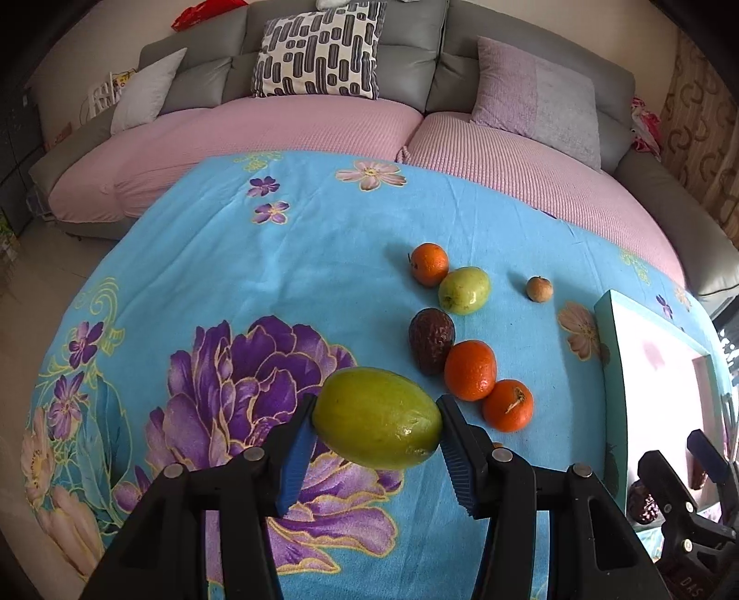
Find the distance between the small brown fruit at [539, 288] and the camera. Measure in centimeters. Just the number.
22.4
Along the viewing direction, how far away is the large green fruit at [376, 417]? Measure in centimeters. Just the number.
9.1
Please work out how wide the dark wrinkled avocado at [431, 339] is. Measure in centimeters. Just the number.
3.0
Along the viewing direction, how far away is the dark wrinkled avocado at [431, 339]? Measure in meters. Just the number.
0.177
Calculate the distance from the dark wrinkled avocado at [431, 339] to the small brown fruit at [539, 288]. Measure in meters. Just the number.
0.130
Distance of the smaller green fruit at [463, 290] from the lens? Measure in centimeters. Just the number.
20.1
